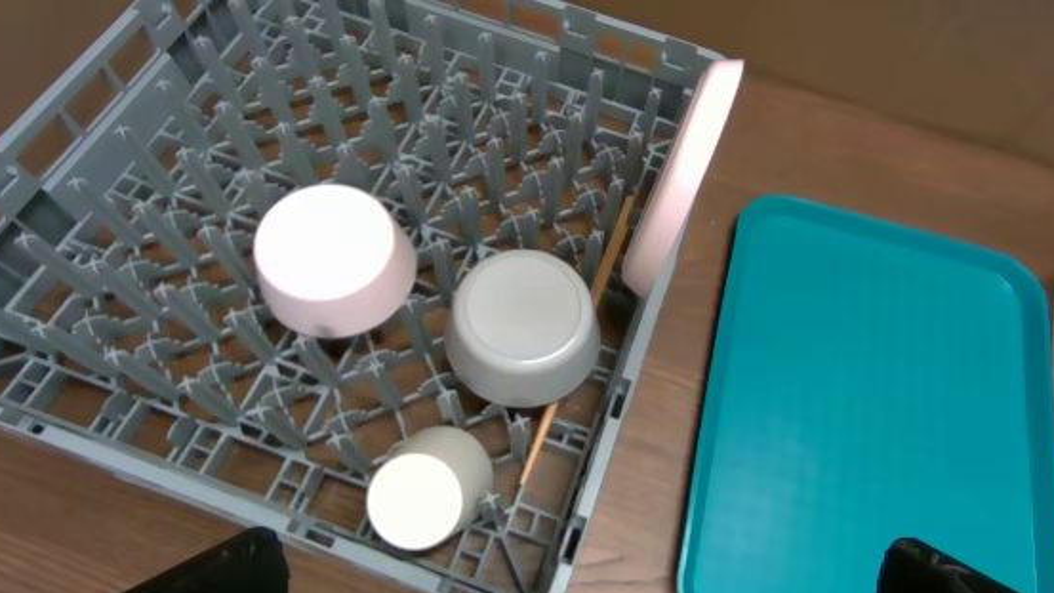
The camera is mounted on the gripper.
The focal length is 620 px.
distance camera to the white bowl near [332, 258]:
0.44 m
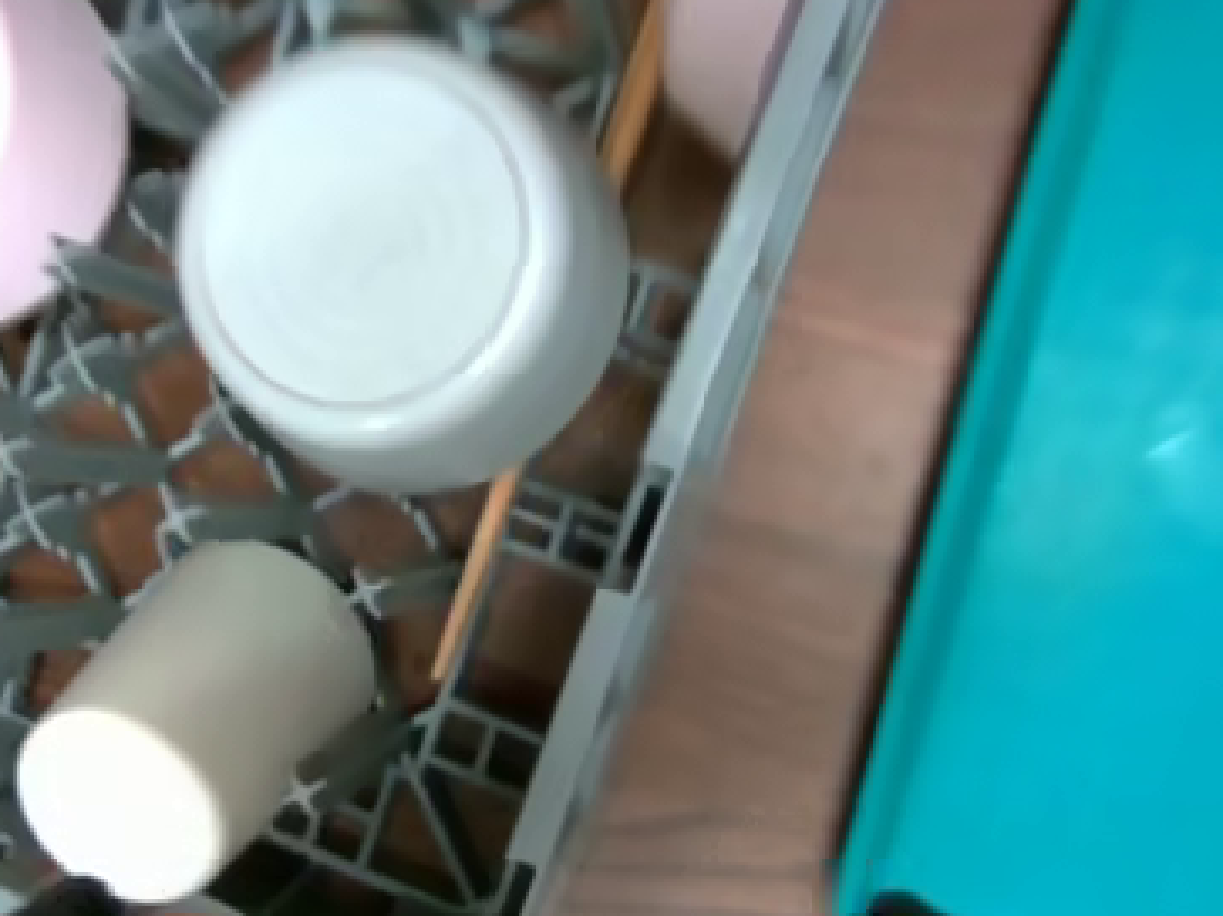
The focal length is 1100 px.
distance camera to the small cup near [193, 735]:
0.26 m
